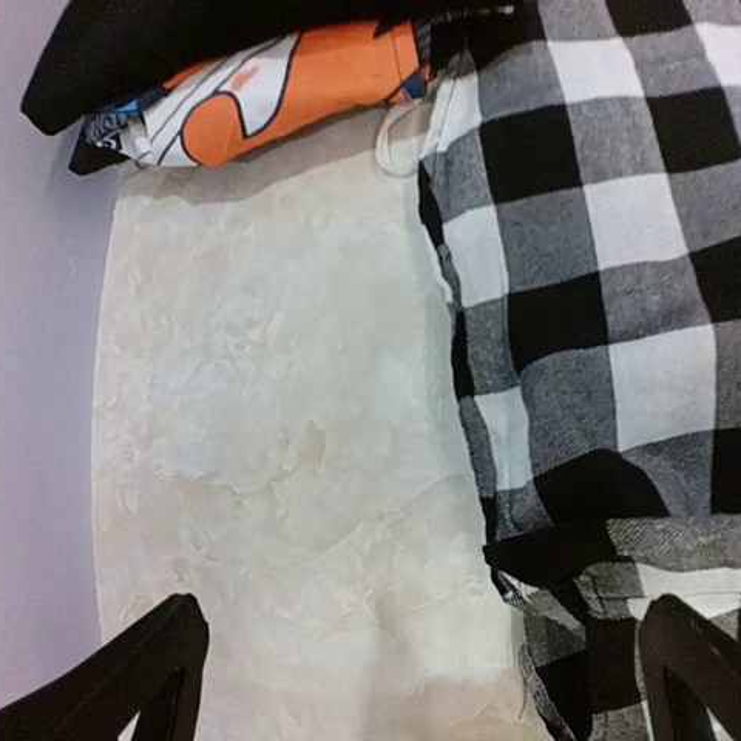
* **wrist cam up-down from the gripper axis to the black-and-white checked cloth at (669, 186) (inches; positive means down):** -2.8
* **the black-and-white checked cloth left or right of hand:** right
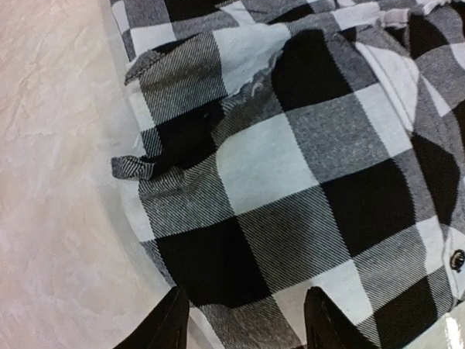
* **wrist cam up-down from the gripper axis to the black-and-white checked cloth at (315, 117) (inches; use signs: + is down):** -2.2
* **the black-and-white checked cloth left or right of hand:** right
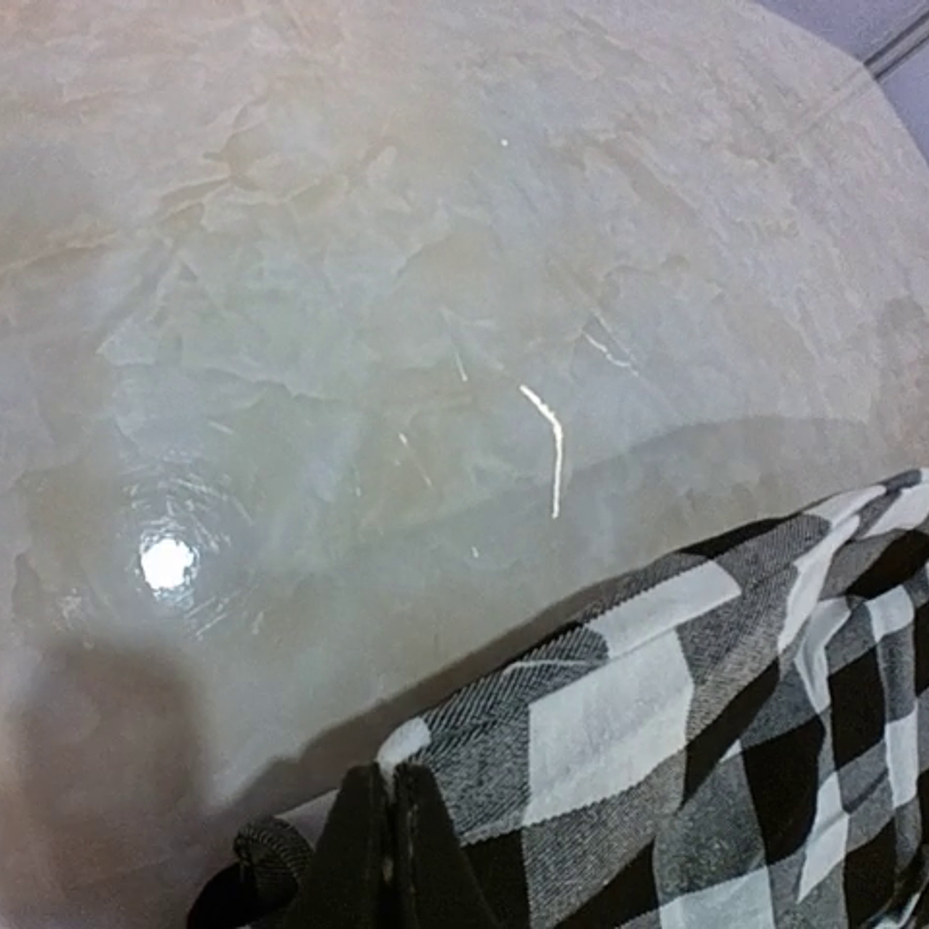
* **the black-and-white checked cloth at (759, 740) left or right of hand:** right
